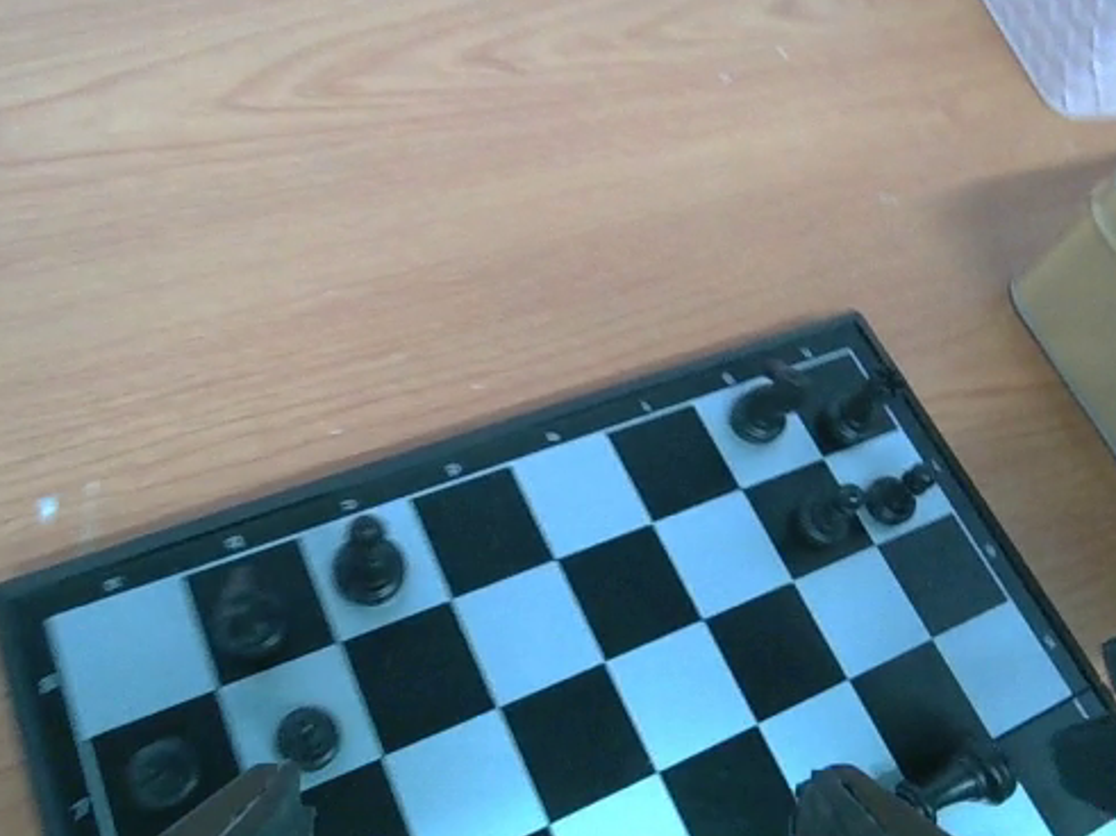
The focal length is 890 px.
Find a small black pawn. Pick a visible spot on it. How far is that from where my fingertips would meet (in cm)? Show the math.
Where the fingertips would meet: pixel (555, 825), depth ≈ 9.5 cm
Small black pawn: pixel (305, 730), depth ≈ 21.4 cm
Forward = object depth − fingertip depth = 21.4 − 9.5 = 11.9 cm
Right of the fingertips ≈ -5.9 cm
Down from the fingertips ≈ 2.1 cm
Total distance = √(forward² + right² + down²) = √(11.9² + (-5.9)² + 2.1²) = 13.4 cm
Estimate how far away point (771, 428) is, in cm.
27.2
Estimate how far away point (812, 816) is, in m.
0.094
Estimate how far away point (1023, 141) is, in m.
0.389
